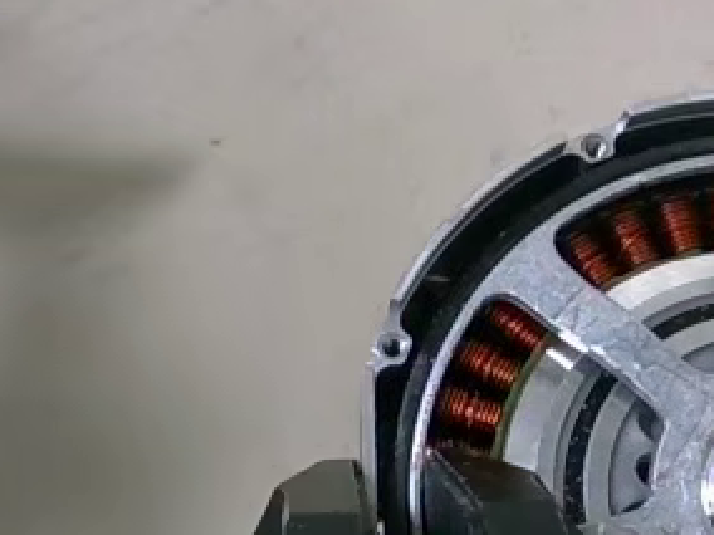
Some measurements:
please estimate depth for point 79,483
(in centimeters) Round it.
15 cm
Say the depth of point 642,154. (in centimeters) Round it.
10 cm
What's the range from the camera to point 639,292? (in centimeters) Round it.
10 cm
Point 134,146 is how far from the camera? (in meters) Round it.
0.17 m
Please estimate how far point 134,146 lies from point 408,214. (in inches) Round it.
2 in
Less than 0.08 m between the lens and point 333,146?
no
